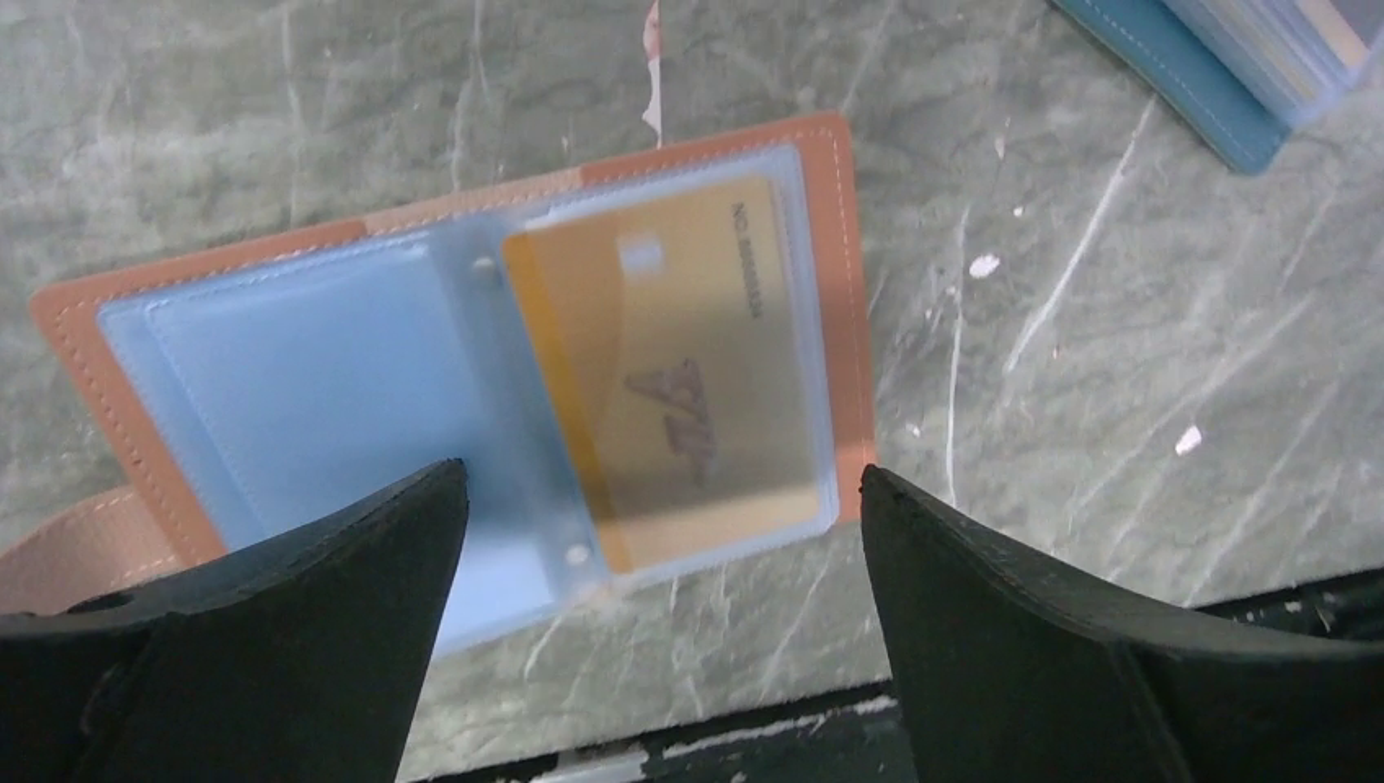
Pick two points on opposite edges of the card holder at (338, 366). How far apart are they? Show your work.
Real size ≈ 13.9 cm
Opposite edges: (194, 494), (826, 341)
Size in the image = √((826 - 194)² + (494 - 341)²) = 650 px
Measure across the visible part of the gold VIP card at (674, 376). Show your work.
Real size ≈ 5.4 cm
Opposite edges: (555, 407), (794, 346)
Size in the image = √((794 - 555)² + (407 - 346)²) = 247 px
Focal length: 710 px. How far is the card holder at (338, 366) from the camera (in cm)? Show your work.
Depth = focal length × real size / size in the image = 710 × 13.9 / 650 = 15.2 cm
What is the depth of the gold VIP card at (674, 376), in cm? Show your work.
Depth = focal length × real size / size in the image = 710 × 5.4 / 247 = 15.5 cm
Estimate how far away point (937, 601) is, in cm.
10.2
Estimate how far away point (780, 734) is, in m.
0.22
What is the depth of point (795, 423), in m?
0.17
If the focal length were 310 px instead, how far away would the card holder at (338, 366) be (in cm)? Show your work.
Depth = focal length × real size / size in the image = 310 × 13.9 / 650 = 6.6 cm
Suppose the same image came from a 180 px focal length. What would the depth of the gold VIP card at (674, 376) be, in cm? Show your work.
Depth = focal length × real size / size in the image = 180 × 5.4 / 247 = 3.9 cm
